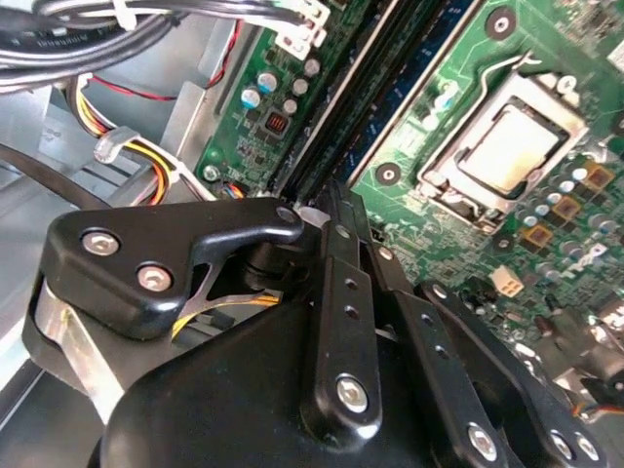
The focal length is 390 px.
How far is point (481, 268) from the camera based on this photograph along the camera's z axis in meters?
0.213

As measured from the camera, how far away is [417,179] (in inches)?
7.30

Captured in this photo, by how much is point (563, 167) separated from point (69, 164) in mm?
213

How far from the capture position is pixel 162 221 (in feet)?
0.291

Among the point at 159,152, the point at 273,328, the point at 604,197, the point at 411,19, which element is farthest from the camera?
the point at 604,197

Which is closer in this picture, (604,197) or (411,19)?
(411,19)

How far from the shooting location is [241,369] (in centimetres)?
6.8

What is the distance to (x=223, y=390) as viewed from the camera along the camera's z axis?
6.3cm

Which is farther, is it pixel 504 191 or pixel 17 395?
pixel 504 191

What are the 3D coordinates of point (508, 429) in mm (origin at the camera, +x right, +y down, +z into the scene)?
(47, 47, 90)

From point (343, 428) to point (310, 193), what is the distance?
0.132 m

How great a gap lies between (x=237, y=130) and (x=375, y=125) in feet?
0.206

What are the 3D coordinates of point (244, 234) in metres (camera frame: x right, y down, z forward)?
(-0.018, 0.001, 0.102)

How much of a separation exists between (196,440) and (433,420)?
43mm

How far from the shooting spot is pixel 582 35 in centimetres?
15.3

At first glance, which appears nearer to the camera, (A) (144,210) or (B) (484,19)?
(A) (144,210)

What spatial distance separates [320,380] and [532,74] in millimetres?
159

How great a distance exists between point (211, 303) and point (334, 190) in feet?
0.240

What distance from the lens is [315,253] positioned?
4.53 inches

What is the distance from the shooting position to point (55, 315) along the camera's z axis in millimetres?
75

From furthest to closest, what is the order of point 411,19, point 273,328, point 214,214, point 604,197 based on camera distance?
point 604,197, point 411,19, point 214,214, point 273,328

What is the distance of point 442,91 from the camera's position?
165 millimetres

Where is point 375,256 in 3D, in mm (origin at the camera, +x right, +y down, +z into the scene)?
(21, 8, 126)
